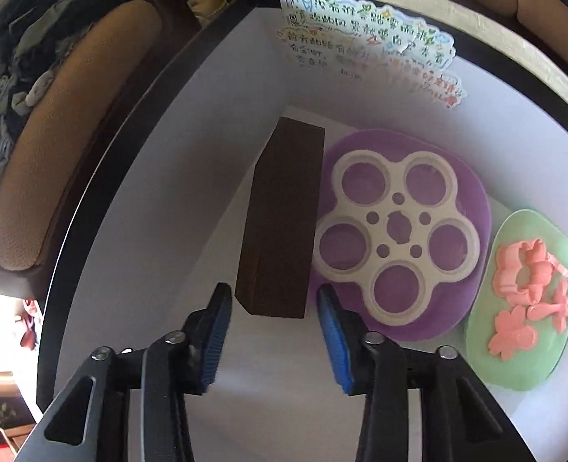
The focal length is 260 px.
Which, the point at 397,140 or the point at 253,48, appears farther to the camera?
the point at 397,140

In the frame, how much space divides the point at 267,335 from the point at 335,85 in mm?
175

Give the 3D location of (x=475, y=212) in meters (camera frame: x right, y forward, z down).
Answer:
(0.129, 0.136, -0.010)

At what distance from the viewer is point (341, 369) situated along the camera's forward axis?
75 mm

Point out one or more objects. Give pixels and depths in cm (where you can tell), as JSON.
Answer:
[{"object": "white desktop", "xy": [163, 237]}, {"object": "purple plate", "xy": [475, 195], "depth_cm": 13.7}, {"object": "dark brown block", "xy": [280, 220]}, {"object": "cream flower-shaped mould", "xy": [398, 228], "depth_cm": 15.0}, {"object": "green plate", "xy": [529, 366]}]

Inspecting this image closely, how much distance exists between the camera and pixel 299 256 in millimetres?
122

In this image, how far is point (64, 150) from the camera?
368 millimetres

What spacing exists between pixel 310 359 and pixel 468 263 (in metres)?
0.126

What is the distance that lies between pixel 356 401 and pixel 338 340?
4.58 inches

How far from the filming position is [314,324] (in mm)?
168

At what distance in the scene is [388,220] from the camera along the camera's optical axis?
0.152 meters

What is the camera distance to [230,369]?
17.2cm

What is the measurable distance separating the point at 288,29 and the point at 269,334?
0.197 meters

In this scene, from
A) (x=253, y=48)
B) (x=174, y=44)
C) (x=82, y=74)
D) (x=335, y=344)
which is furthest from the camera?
(x=174, y=44)

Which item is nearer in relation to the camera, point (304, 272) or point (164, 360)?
point (164, 360)

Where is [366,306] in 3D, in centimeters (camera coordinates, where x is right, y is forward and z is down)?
(5.1, 14.7, 4.7)

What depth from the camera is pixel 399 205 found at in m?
0.150

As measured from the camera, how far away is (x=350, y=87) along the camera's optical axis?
5.41 inches
